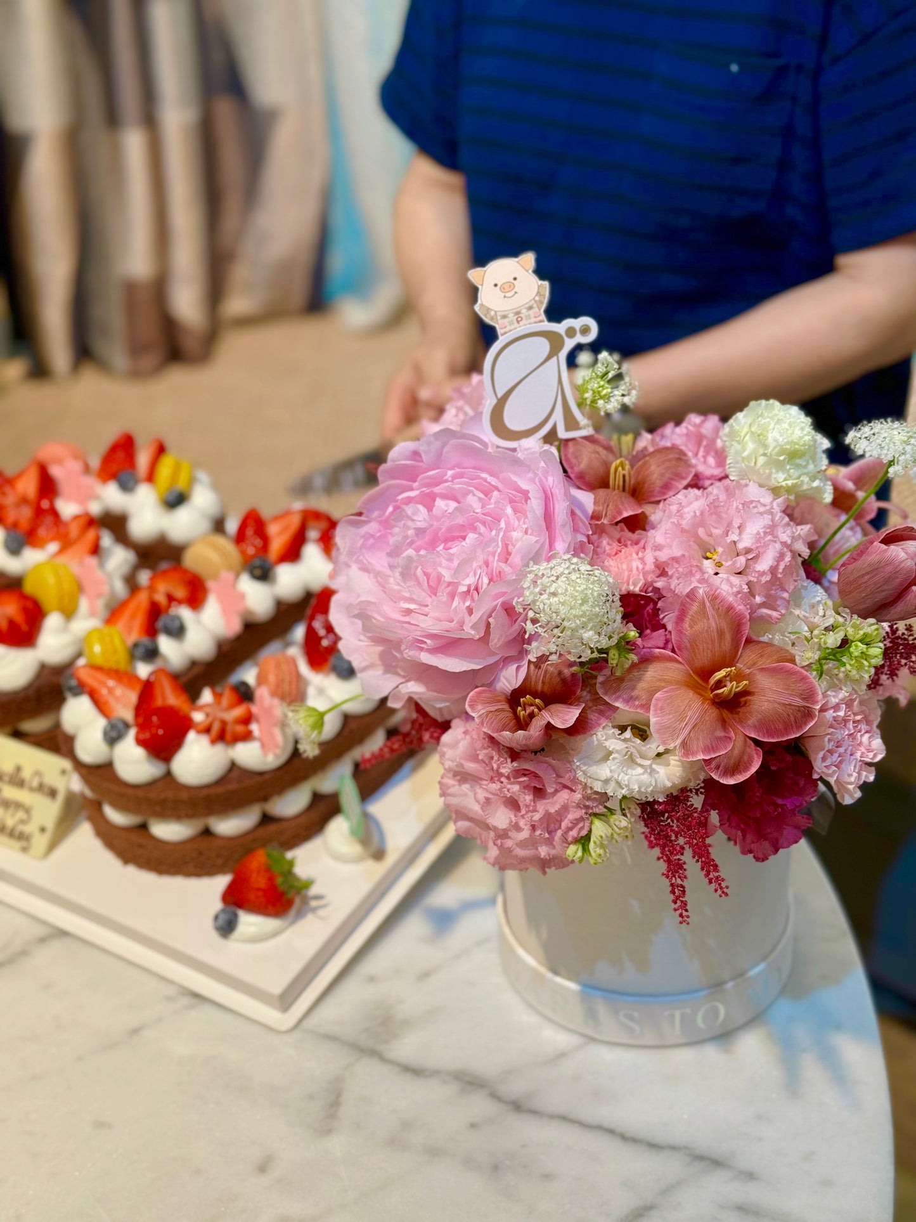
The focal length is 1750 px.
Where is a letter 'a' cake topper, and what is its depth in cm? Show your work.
Pixel: (527, 356)
Edge pixels: (512, 260), (541, 436)
Size in the image = sqrt((541 - 512)**2 + (436 - 260)**2) = 178 px
Actual size ~ 8.3 cm
Distance = focal length * actual size / size in the image = 1750 * 8.3 / 178 = 81.6 cm
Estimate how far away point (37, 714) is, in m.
1.130
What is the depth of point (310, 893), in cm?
101.8
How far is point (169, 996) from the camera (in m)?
0.981
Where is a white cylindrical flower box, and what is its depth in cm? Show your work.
Pixel: (645, 947)
Edge pixels: (501, 950), (792, 942)
Size in the image = sqrt((792 - 501)**2 + (950 - 942)**2) = 291 px
Actual size ~ 15.1 cm
Distance = focal length * actual size / size in the image = 1750 * 15.1 / 291 = 90.8 cm
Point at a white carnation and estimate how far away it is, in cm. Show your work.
Pixel: (632, 765)
Edge pixels: (578, 754), (702, 777)
Size in the image = sqrt((702 - 578)**2 + (777 - 754)**2) = 126 px
Actual size ~ 5.6 cm
Distance = focal length * actual size / size in the image = 1750 * 5.6 / 126 = 77.8 cm
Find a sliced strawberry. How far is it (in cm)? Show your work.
Pixel: (265, 884)
Edge pixels: (222, 892), (309, 879)
Size in the image = sqrt((309 - 222)**2 + (892 - 879)**2) = 88 px
Actual size ~ 4.9 cm
Distance = focal length * actual size / size in the image = 1750 * 4.9 / 88 = 97.4 cm
